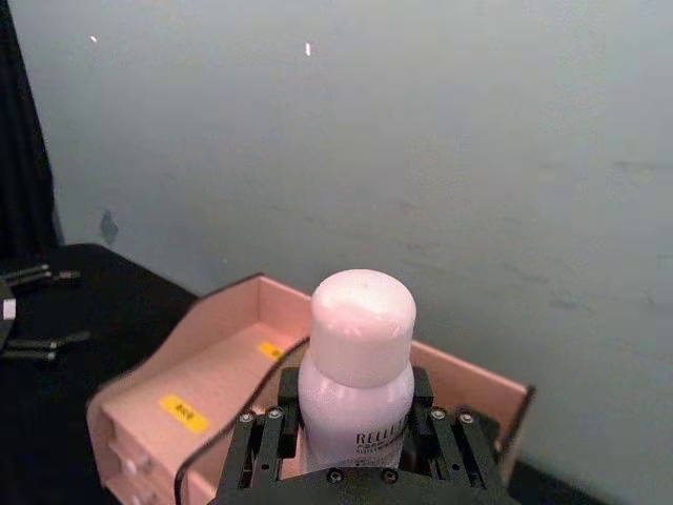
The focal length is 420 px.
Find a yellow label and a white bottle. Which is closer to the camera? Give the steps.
Yellow label: at (171, 404), depth ≈ 32.8 cm
White bottle: at (355, 376), depth ≈ 12.3 cm
Depths: 12.3 < 32.8
Closer: white bottle
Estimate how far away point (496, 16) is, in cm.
32.1
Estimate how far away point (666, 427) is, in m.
0.332
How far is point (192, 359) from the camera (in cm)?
38.2
